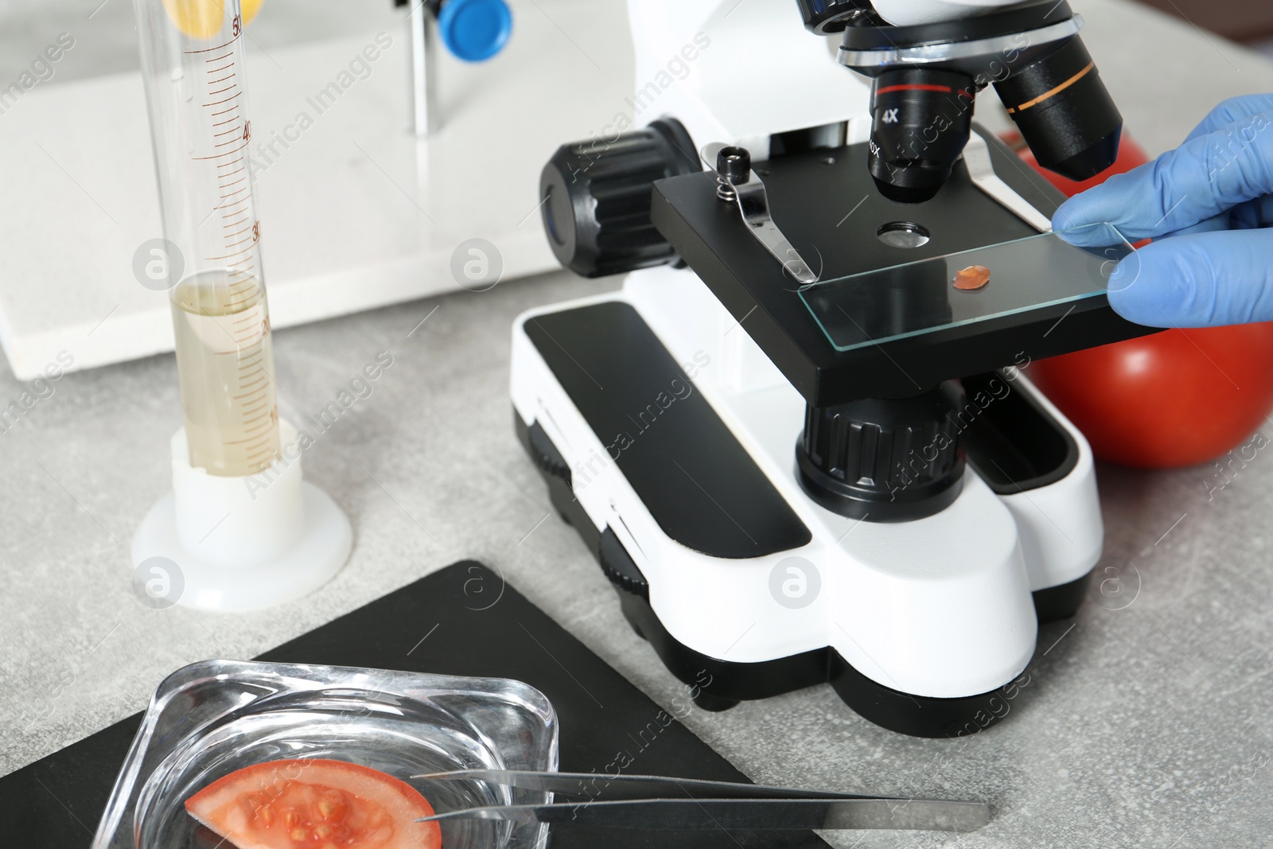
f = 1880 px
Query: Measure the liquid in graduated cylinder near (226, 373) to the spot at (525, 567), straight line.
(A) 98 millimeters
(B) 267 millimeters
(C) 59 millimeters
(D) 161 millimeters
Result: (A) 98 millimeters
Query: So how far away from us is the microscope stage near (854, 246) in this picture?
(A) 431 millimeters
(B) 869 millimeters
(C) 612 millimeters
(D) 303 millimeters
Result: (A) 431 millimeters
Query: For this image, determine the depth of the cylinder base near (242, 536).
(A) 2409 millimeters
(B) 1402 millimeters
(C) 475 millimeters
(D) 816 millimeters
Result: (C) 475 millimeters
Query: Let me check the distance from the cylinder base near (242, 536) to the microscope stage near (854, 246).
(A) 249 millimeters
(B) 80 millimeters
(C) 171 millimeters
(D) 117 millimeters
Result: (C) 171 millimeters
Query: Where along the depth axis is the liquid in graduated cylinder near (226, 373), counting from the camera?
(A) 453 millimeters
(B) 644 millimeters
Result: (A) 453 millimeters
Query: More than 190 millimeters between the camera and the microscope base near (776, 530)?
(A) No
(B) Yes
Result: (B) Yes
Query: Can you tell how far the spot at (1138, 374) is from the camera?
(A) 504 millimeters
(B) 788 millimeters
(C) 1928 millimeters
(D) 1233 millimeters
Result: (A) 504 millimeters
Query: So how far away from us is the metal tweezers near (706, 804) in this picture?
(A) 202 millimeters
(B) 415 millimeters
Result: (B) 415 millimeters
